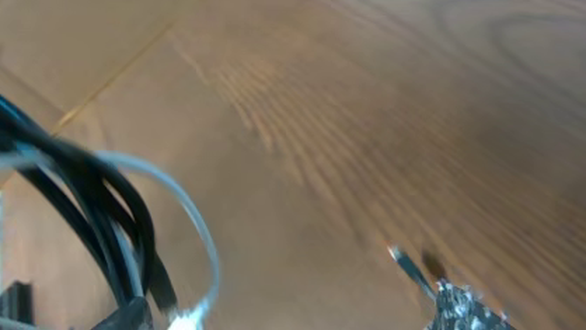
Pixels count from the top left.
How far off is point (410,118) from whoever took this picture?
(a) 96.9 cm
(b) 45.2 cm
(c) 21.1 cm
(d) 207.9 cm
(b) 45.2 cm
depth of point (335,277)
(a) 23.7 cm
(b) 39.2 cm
(b) 39.2 cm
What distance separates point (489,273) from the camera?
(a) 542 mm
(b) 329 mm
(b) 329 mm
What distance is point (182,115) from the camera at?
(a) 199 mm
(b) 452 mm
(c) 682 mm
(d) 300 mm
(c) 682 mm
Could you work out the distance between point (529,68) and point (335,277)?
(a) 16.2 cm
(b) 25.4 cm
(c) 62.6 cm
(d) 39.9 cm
(b) 25.4 cm
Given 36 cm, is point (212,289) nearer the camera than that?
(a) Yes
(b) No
(b) No
